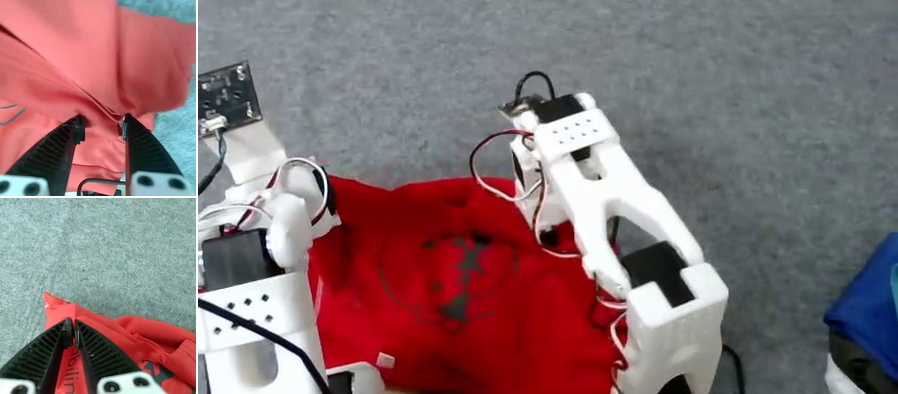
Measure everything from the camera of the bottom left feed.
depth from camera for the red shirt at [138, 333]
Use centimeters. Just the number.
20
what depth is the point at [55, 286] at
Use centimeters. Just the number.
26
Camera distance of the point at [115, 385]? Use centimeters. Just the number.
7
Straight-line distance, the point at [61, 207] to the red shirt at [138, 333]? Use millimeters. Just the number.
226
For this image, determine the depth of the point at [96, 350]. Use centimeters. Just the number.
10
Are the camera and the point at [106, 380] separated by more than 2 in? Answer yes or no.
yes
